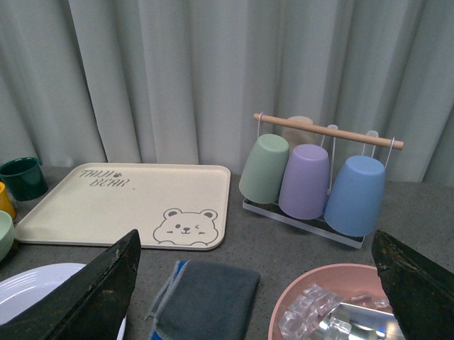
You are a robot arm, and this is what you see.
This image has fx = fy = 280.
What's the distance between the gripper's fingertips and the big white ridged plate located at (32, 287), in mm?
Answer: About 447 mm from the big white ridged plate located at (32, 287).
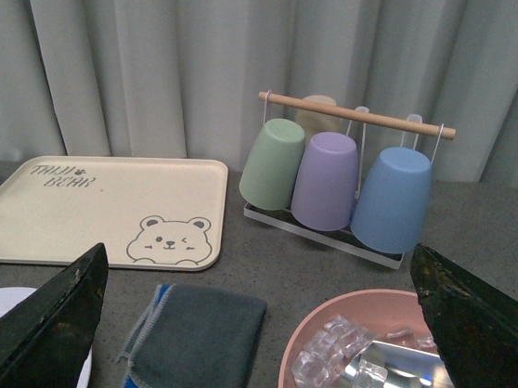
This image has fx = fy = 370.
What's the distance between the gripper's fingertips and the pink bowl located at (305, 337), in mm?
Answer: About 251 mm from the pink bowl located at (305, 337).
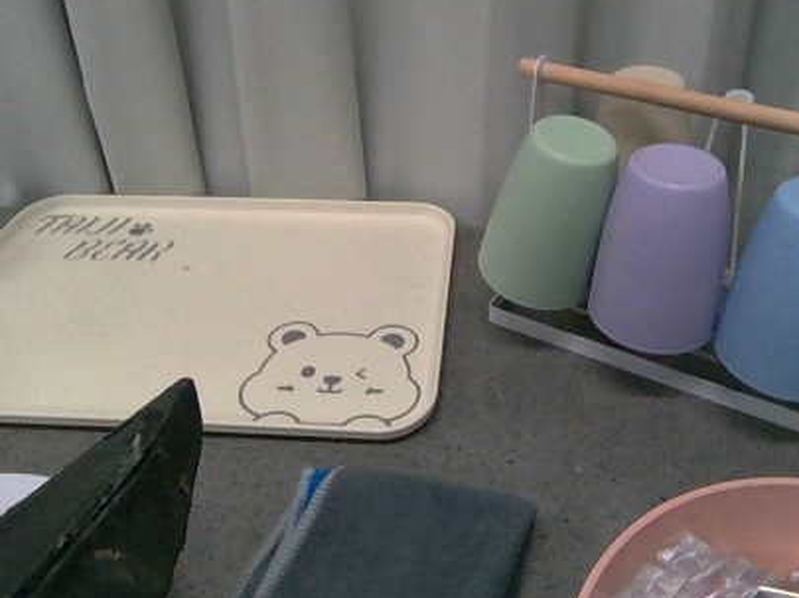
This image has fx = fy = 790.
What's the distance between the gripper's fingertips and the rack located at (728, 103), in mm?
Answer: About 438 mm from the rack located at (728, 103).
